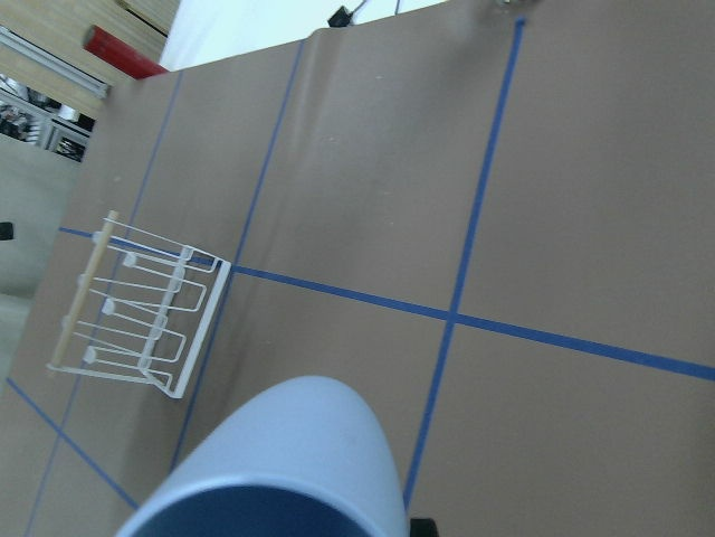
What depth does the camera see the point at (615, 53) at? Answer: 506 millimeters
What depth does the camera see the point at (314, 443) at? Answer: 127 millimeters
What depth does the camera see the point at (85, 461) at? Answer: 938 millimeters
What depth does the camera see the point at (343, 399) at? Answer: 161 millimeters
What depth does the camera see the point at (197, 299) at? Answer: 848 millimeters
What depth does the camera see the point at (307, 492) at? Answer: 109 millimeters
